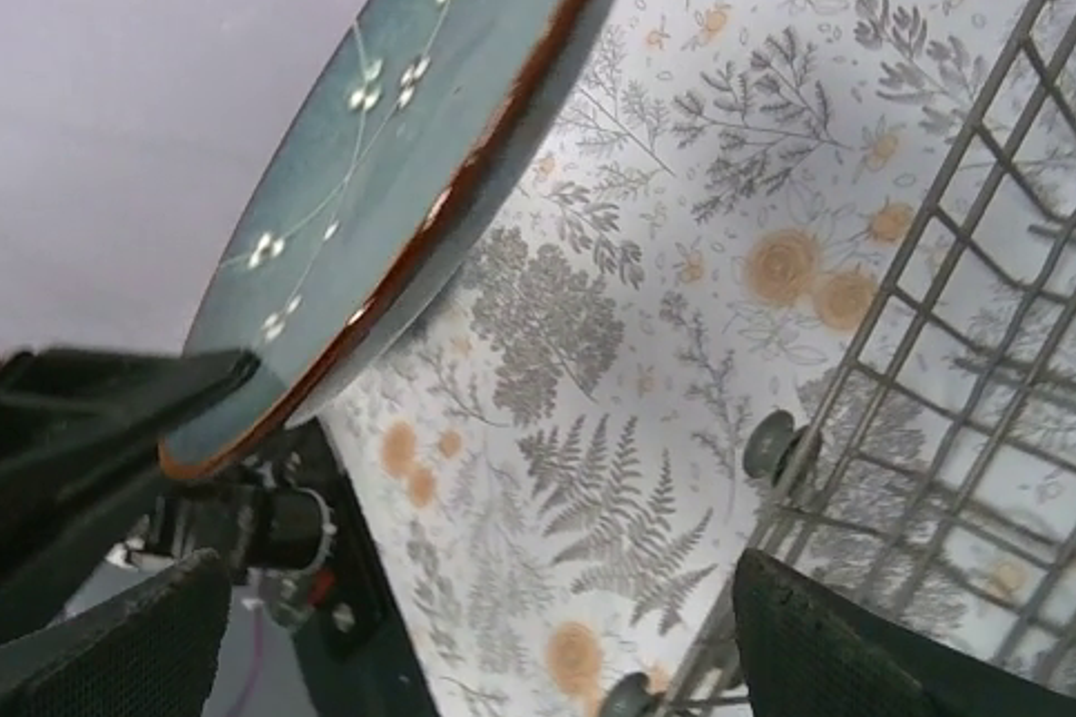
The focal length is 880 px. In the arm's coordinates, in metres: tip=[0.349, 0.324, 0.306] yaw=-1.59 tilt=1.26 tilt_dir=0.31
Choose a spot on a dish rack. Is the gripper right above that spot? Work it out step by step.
Dish rack: pixel (988, 477)
Where the gripper would land: (999, 624)
Error right in the image ~ 0.004 m
Error up in the image ~ 0.058 m
Image right, in the arm's axes = (cos(yaw), sin(yaw)) = (cos(-1.59), sin(-1.59)) = (-0.019, -1.000)
Image up, in the arm's axes = (-sin(yaw), cos(yaw)) = (1.000, -0.019)
Move = error right * image right + error up * image up = 0.004 * (-0.019, -1.000) + 0.058 * (1.000, -0.019) = (0.058, -0.005) m
Goal = tip + move = (0.349, 0.324) + (0.058, -0.005) = (0.407, 0.319) m
Length of the move = sqrt(0.058**2 + (-0.005)**2) = 0.058 m
Lined up (within 0.02 m)? 0.058 >= 0.02, so no
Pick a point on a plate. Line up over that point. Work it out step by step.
Plate: pixel (444, 87)
Where the gripper would land: (999, 624)
Error right in the image ~ -0.052 m
Error up in the image ~ 0.141 m
Image right, in the arm's axes = (cos(yaw), sin(yaw)) = (cos(-1.59), sin(-1.59)) = (-0.019, -1.000)
Image up, in the arm's axes = (-sin(yaw), cos(yaw)) = (1.000, -0.019)
Move = error right * image right + error up * image up = -0.052 * (-0.019, -1.000) + 0.141 * (1.000, -0.019) = (0.142, 0.049) m
Goal = tip + move = (0.349, 0.324) + (0.142, 0.049) = (0.491, 0.373) m
Length of the move = sqrt(0.142**2 + 0.049**2) = 0.150 m
Lined up to begin with (within 0.02 m)? 0.150 >= 0.02, so no
